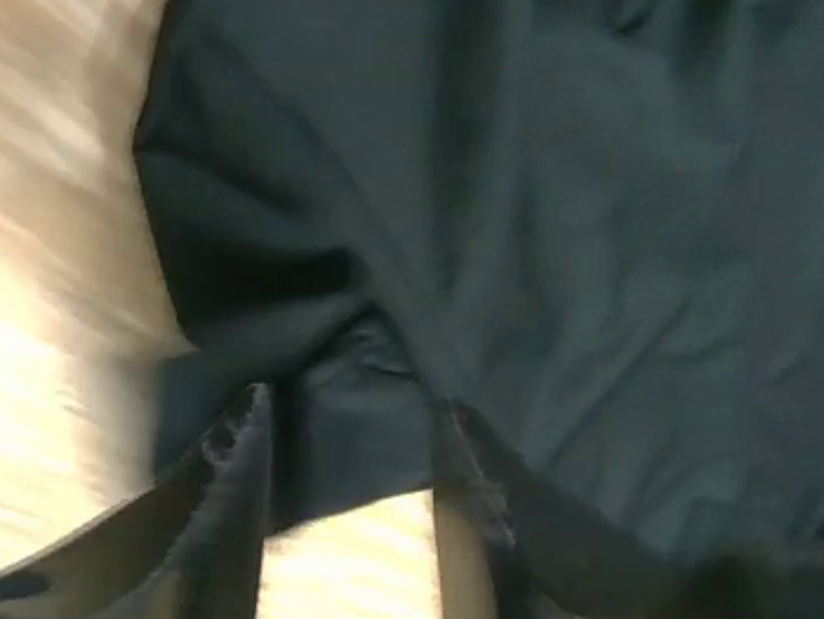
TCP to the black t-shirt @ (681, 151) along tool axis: 11.4 cm
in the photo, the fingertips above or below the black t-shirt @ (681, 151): below
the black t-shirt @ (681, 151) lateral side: right
